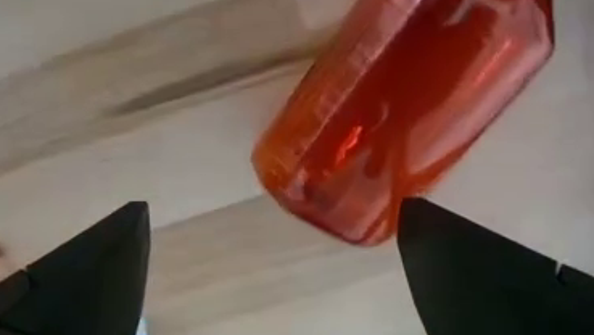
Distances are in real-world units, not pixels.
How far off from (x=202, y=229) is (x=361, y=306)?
6.1cm

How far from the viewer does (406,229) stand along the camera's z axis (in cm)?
10.8

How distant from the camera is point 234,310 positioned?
7.01 inches

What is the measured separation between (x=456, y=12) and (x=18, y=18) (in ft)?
0.349

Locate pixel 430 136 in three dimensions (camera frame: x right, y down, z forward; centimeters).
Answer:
(3.1, -0.7, 12.6)

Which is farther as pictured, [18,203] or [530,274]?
[18,203]

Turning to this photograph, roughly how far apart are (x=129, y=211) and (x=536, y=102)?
116 millimetres

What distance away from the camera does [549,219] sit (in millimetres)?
172

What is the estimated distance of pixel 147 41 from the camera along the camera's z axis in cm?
13.3

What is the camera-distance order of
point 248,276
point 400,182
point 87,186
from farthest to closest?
point 248,276
point 87,186
point 400,182

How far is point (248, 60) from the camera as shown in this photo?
0.453 feet

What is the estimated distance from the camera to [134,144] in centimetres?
14.6

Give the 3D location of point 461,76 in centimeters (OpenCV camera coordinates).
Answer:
(3.6, -2.0, 12.0)

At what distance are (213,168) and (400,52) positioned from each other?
6.3 cm

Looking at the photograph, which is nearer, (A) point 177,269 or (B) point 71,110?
(B) point 71,110

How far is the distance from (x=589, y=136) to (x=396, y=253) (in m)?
0.065

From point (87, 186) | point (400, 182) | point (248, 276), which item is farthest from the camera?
point (248, 276)

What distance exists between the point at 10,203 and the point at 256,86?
0.272 feet

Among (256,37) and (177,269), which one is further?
(177,269)

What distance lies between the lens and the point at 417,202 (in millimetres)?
108

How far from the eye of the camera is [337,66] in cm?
12.4

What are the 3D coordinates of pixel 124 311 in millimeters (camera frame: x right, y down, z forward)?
(-29, 24, 87)

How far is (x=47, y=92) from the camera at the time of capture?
13.6 cm
